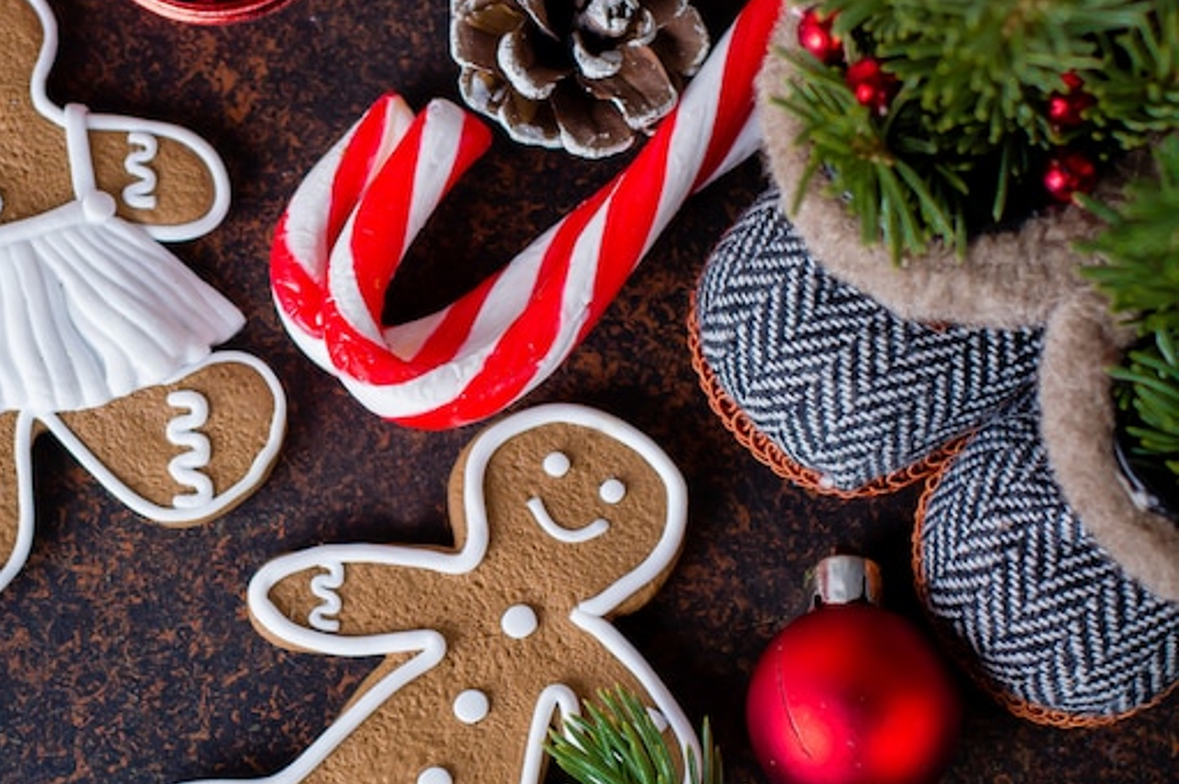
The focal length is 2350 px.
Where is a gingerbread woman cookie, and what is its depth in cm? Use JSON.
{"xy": [5, 282], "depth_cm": 44.1}
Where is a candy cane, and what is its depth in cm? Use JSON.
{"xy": [524, 291], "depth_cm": 43.5}
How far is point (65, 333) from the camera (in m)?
0.44
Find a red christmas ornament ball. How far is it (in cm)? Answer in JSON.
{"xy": [852, 711], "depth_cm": 40.2}
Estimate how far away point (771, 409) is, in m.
0.41
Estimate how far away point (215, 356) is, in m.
0.44
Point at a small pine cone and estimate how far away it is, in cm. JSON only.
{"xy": [573, 33], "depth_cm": 42.5}
